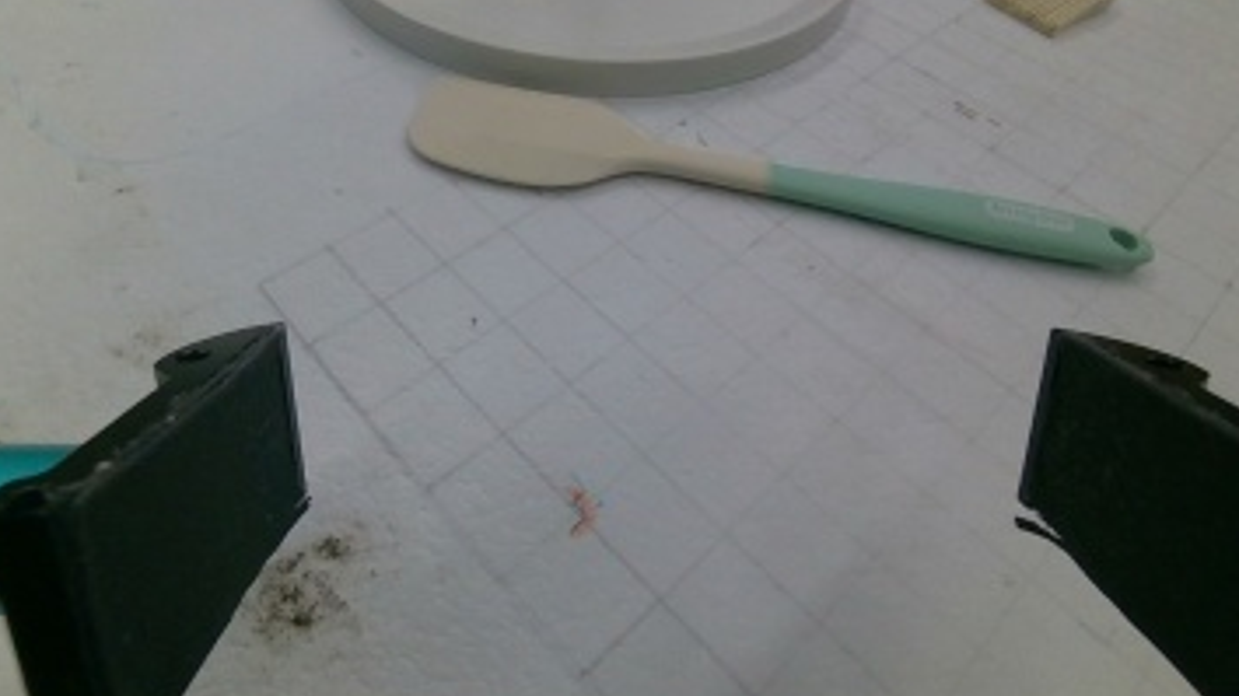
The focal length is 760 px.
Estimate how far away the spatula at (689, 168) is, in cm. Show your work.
Actual size ≈ 20.8 cm
Endpoints: (414, 118), (1151, 252)
Apparent size = √((1151 − 414)² + (252 − 118)²) = 749 px
Distance = focal length × actual size / apparent size = 760 × 20.8 / 749 = 21.1 cm
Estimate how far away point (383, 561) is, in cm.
14.6
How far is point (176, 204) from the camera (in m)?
0.20
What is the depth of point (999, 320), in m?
0.19
